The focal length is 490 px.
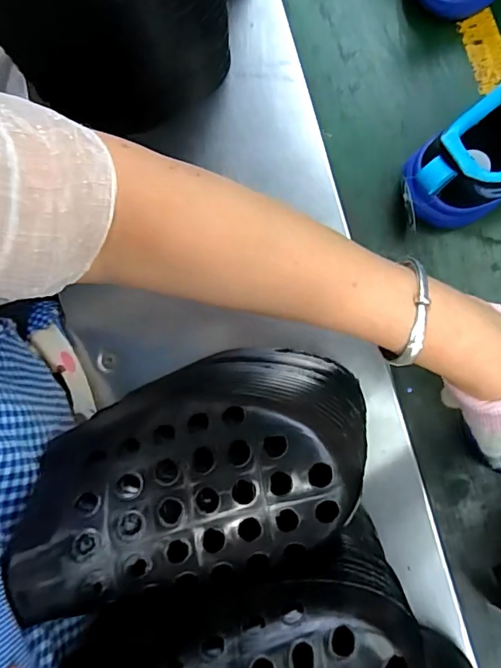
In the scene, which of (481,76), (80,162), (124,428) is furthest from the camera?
(481,76)

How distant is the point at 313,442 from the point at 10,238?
5.77 inches

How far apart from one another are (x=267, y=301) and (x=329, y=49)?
12.02 inches

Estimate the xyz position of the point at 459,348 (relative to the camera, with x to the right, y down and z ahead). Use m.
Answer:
(0.104, 0.006, 0.236)

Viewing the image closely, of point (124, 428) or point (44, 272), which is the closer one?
point (44, 272)

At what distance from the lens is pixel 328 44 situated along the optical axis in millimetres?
411

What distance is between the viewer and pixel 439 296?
0.785 ft

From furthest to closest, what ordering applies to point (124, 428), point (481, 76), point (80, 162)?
point (481, 76)
point (124, 428)
point (80, 162)

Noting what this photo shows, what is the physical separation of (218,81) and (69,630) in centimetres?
38.2

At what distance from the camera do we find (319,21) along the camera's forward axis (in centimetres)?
41.7

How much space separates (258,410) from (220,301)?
0.055 meters

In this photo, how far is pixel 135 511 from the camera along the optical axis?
0.230 meters

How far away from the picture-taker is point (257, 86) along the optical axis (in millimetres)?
404

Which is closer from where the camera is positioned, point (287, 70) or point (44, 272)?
point (44, 272)

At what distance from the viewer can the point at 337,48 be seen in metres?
0.408

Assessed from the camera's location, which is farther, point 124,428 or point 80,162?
point 124,428

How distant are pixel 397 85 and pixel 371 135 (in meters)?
0.059

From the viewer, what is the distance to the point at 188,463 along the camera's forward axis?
23.4cm

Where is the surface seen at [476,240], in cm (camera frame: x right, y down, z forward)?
(19.8, -8.2, 39.8)

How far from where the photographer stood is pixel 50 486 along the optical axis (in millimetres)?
250

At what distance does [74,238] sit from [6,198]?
1.07 inches

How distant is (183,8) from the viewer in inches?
11.85

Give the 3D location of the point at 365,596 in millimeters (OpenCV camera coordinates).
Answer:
(51, 109, 225)
